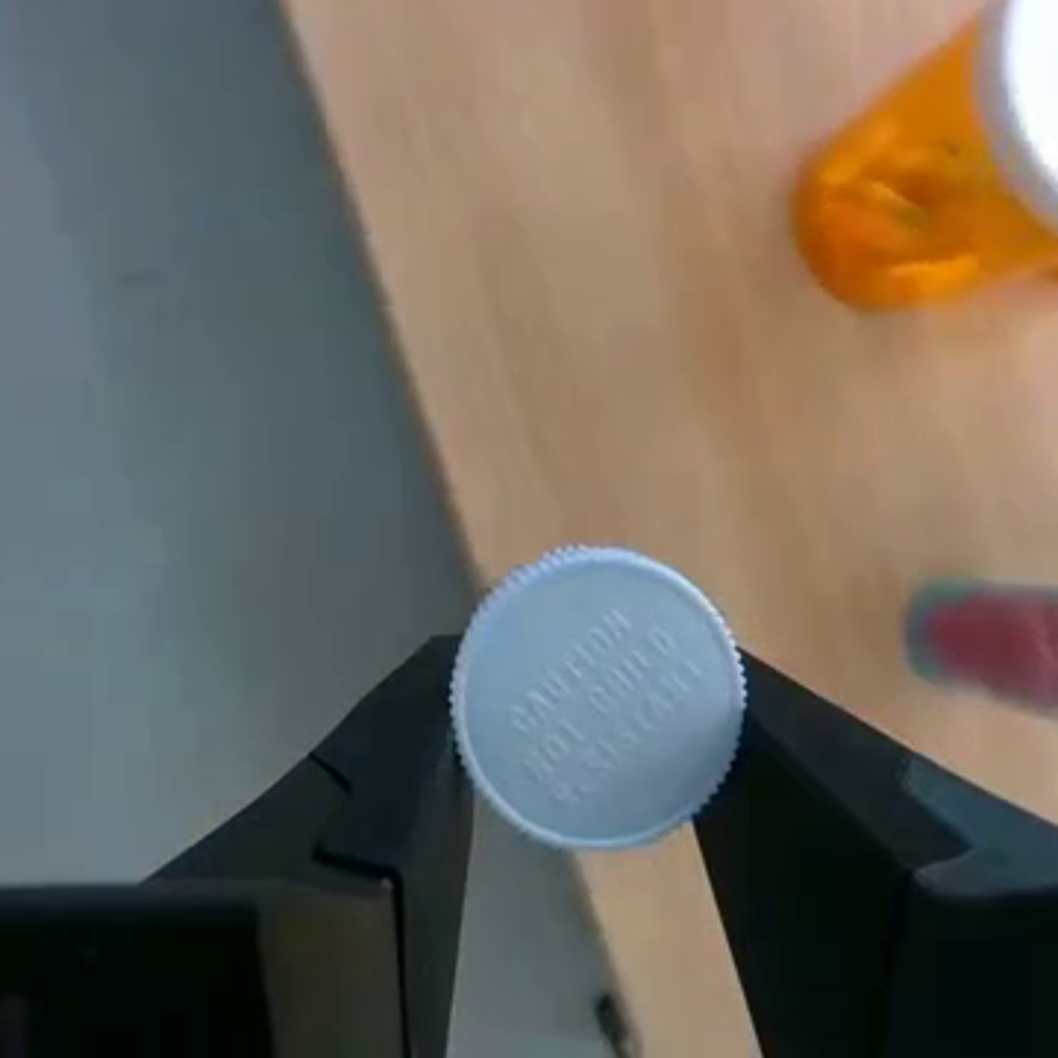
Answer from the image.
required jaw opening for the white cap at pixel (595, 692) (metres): 0.026
